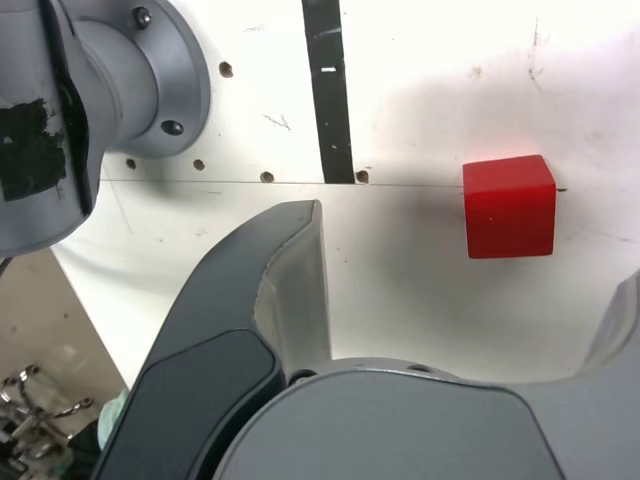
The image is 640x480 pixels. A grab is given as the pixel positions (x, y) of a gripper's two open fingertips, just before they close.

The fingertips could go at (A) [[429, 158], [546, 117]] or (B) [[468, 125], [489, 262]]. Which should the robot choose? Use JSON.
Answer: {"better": "B", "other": "slips"}

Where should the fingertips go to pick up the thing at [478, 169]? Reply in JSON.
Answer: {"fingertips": [[443, 203], [567, 192]]}

